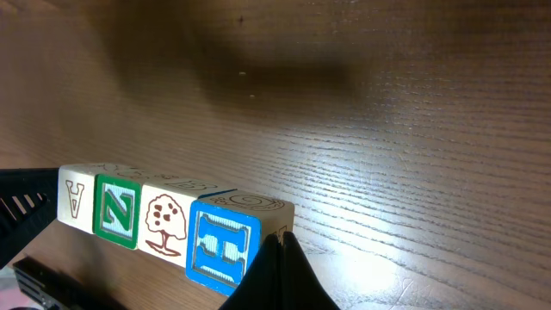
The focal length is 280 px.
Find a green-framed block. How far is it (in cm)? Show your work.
Position in the image: (117, 190)
Opposite edges: (114, 241), (119, 177)
Apparent size = √((119 − 114)² + (241 − 177)²) = 64 px
Actual size ≈ 3.0 cm
Depth = focal length × actual size / apparent size = 280 × 3.0 / 64 = 13.1 cm
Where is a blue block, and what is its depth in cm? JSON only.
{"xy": [225, 229], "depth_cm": 9.8}
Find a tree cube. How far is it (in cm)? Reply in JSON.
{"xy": [169, 195], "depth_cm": 11.0}
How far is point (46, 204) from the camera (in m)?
0.149
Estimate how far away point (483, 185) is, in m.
0.152
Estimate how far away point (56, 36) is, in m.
0.284
